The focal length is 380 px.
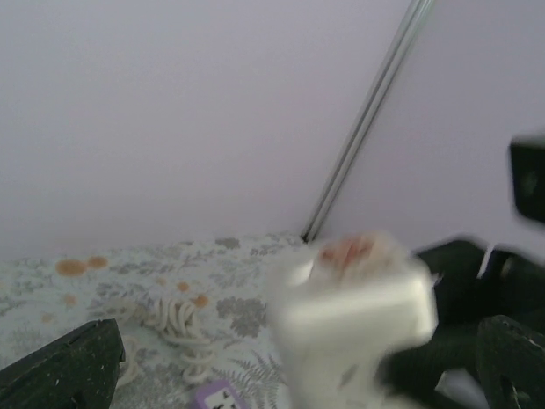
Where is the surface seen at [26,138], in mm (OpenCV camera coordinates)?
(-308, -83, 487)

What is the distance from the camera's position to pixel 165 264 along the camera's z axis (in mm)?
682

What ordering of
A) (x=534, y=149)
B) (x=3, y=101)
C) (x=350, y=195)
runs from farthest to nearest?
(x=350, y=195), (x=3, y=101), (x=534, y=149)

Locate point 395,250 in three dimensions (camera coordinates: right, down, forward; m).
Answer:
(0.048, 0.018, 0.147)

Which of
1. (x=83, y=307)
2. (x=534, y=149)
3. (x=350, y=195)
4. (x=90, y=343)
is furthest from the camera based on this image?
(x=350, y=195)

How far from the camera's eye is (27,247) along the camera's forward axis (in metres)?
0.576

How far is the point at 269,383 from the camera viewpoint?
21.36 inches

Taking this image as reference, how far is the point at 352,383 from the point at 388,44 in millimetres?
752

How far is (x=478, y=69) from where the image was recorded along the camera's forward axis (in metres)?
0.655

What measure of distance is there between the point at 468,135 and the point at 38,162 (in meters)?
0.689

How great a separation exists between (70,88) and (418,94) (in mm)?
607

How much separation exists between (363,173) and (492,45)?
1.134ft

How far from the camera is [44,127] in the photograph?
0.489 meters

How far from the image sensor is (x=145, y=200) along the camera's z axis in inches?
25.38

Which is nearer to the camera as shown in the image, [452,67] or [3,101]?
[3,101]

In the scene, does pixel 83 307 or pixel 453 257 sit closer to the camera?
pixel 453 257

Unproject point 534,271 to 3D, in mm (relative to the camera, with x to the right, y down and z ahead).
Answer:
(116, 30, 162)

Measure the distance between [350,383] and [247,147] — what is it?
1.970 ft

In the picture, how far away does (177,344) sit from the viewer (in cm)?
54.2

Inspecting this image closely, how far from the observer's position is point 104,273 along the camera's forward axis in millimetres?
612

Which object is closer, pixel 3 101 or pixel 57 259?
pixel 3 101

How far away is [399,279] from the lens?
0.418 feet

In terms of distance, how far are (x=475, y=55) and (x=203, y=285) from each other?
2.069 feet
